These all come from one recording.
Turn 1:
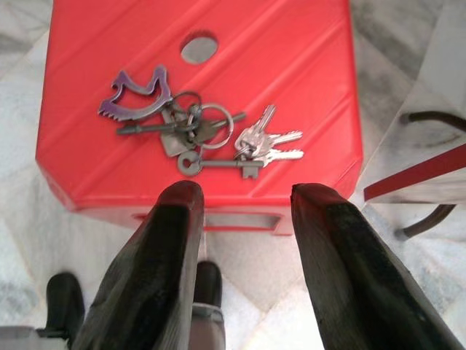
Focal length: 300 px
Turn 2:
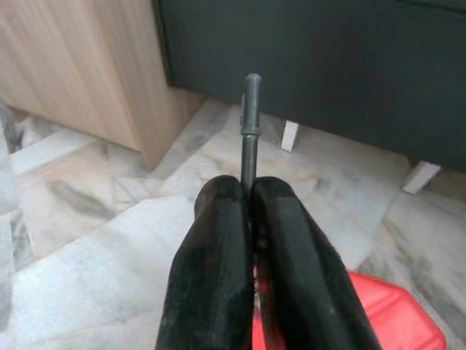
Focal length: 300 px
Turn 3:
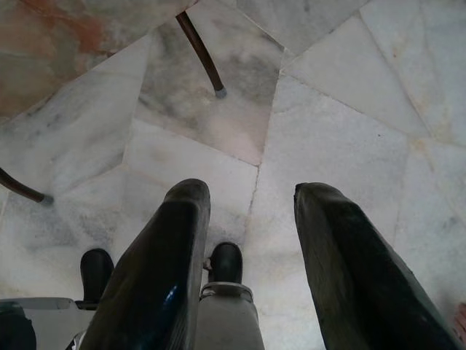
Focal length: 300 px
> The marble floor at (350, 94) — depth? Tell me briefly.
The marble floor at (350, 94) sits 0.677 m from the camera.
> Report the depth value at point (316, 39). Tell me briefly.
Point (316, 39) lies at roughly 0.688 m from the camera.
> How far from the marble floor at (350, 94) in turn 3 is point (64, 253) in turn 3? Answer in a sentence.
The vector from point (64, 253) in turn 3 to the marble floor at (350, 94) in turn 3 has a length of 0.741 m.
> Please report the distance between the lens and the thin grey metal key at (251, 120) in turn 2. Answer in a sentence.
The depth at the thin grey metal key at (251, 120) in turn 2 is 0.096 m.
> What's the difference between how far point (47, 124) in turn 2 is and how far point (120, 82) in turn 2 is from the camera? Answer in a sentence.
Along the optical axis, point (47, 124) in turn 2 is offset behind point (120, 82) in turn 2 by 0.372 m.
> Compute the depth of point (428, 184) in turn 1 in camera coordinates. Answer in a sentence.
The estimated depth of point (428, 184) in turn 1 from the camera is 0.316 m.
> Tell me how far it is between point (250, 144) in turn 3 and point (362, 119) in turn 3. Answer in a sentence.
Measured in 3D, the distance from point (250, 144) in turn 3 to point (362, 119) in turn 3 is 0.263 m.
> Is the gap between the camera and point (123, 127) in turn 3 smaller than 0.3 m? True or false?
False.
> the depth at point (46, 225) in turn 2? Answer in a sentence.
Measured from the camera, point (46, 225) in turn 2 is 0.815 m away.
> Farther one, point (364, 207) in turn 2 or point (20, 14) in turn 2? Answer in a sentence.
Of point (364, 207) in turn 2 and point (20, 14) in turn 2, the one sitting further away is point (364, 207) in turn 2.
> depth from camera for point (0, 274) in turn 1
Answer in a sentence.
The distance from the camera to point (0, 274) in turn 1 is 0.636 m.
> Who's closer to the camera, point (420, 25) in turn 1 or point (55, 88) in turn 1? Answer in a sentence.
Comparing how far point (420, 25) in turn 1 and point (55, 88) in turn 1 are from the camera, the nearer is point (55, 88) in turn 1.
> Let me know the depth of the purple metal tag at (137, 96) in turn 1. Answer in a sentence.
The camera is separated from the purple metal tag at (137, 96) in turn 1 by 0.236 m.
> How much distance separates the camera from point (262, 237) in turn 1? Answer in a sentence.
Measured from the camera, point (262, 237) in turn 1 is 0.637 m away.
